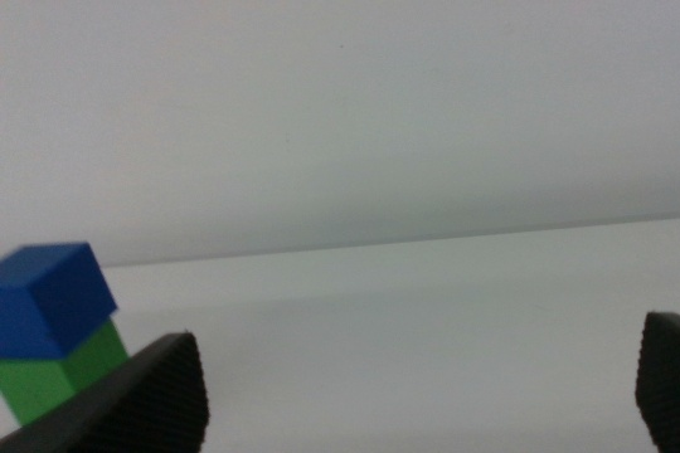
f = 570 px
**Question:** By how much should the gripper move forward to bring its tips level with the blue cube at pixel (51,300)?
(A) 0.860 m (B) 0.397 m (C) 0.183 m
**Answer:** C

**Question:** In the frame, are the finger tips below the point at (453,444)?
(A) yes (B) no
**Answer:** B

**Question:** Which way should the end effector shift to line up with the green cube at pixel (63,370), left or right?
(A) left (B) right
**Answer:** A

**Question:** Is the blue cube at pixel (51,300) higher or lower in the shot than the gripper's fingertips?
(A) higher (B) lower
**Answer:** A

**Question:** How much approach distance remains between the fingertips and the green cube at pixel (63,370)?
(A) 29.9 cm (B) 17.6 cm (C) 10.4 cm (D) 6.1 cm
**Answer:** B

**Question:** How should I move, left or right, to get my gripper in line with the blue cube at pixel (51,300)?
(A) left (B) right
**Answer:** A

